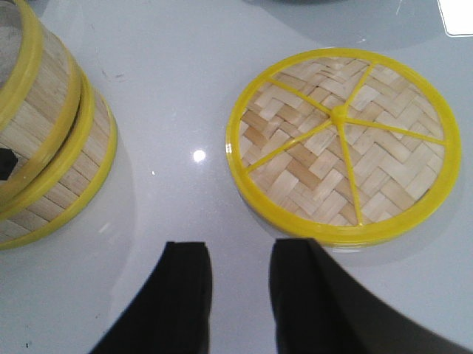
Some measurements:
narrower than 4 inches, the woven lid? True or false? -> False
How far is the woven lid from where the picture was taken in inches? Round it. -> 13
